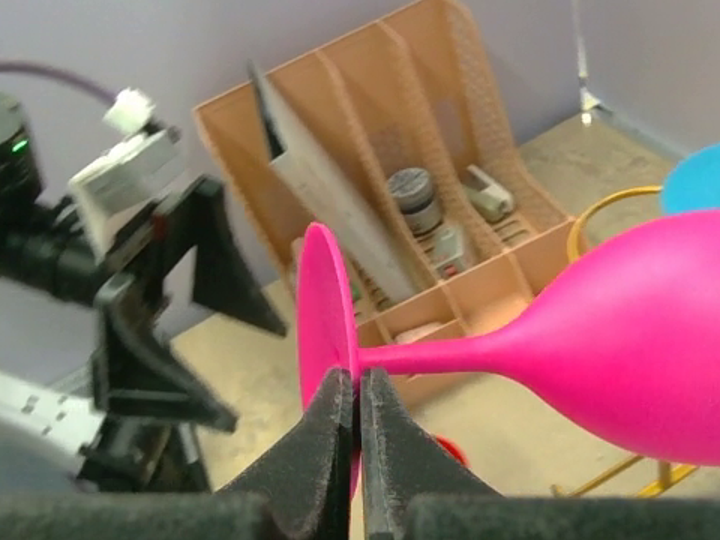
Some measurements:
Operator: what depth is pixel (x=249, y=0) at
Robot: 76.5 centimeters
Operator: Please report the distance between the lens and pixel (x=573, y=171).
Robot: 91.3 centimeters
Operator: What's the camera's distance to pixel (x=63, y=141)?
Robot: 76.8 centimeters
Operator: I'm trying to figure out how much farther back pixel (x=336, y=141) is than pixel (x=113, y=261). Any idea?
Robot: 46.9 centimeters
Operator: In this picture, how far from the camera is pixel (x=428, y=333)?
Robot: 71.8 centimeters
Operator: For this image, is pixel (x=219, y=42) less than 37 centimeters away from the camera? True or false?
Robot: False
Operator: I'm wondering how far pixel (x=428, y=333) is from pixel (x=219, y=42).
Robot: 41.6 centimeters
